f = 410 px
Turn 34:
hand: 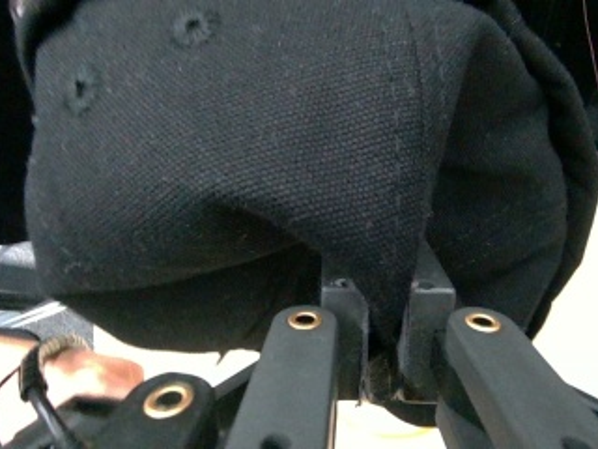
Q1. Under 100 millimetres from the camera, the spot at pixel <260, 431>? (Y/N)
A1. Y.

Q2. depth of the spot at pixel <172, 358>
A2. 429 millimetres.

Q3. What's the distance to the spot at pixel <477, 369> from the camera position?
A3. 59 millimetres.

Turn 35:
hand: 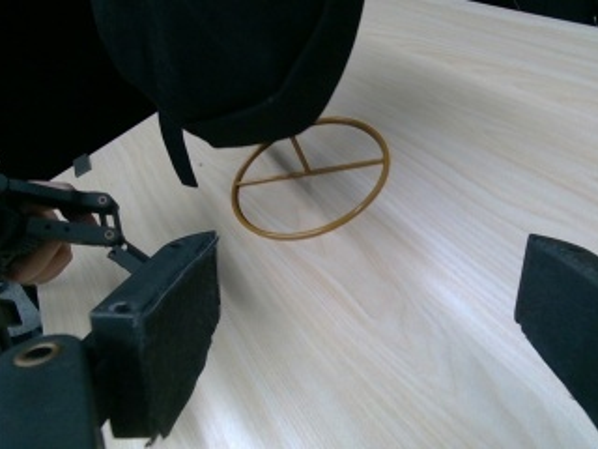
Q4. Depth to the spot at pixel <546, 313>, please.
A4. 84 millimetres.

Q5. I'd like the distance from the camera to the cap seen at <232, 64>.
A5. 211 millimetres.

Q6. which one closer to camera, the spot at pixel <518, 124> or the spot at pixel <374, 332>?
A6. The spot at pixel <374, 332>.

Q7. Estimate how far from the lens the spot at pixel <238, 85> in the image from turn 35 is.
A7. 217 millimetres.

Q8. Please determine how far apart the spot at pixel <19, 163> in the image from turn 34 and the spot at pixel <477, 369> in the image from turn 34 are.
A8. 1255 millimetres.

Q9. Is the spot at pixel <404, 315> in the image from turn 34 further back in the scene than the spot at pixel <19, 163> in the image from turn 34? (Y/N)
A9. N.

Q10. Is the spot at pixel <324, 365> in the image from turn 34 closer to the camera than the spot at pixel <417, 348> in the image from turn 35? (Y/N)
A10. Y.

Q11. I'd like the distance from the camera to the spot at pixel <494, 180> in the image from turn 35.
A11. 312 millimetres.

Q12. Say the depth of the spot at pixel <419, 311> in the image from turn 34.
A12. 76 millimetres.

